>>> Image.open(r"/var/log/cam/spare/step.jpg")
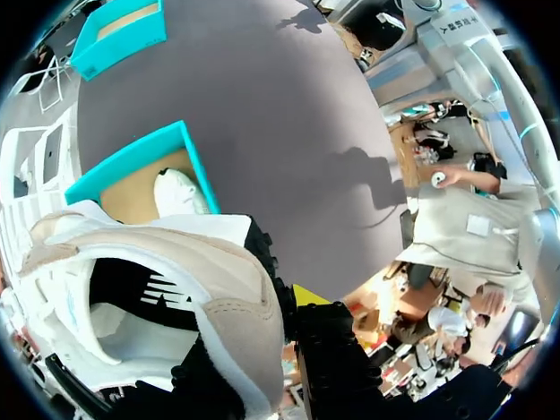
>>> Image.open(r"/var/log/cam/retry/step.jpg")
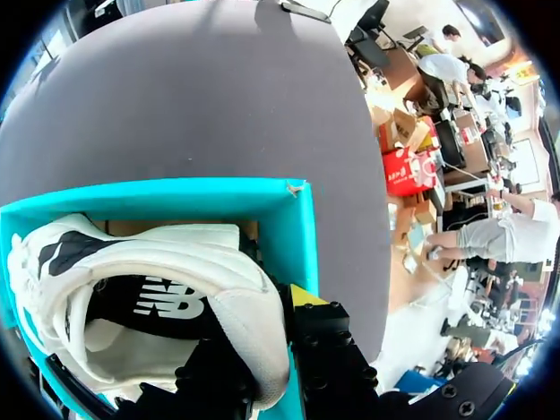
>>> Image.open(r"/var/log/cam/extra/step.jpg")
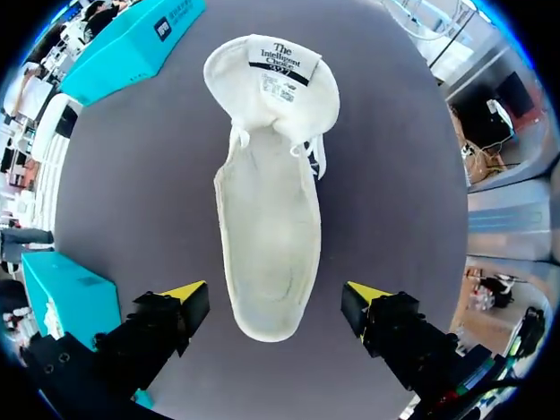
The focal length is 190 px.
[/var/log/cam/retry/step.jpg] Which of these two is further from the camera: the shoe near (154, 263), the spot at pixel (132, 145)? spot at pixel (132, 145)
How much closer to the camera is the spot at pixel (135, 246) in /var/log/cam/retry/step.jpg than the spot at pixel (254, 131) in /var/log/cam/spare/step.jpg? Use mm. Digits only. 366
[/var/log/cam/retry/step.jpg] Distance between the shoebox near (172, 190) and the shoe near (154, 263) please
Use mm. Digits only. 39
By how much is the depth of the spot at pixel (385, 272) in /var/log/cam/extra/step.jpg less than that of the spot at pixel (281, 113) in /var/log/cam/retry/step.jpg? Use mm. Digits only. 42
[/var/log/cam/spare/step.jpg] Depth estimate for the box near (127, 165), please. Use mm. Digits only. 286
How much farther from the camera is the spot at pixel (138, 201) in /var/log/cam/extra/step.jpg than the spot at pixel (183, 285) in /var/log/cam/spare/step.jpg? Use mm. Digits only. 168
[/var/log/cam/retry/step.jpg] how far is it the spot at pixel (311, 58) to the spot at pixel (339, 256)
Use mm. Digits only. 392
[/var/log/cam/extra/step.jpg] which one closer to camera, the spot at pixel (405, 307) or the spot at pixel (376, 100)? spot at pixel (405, 307)
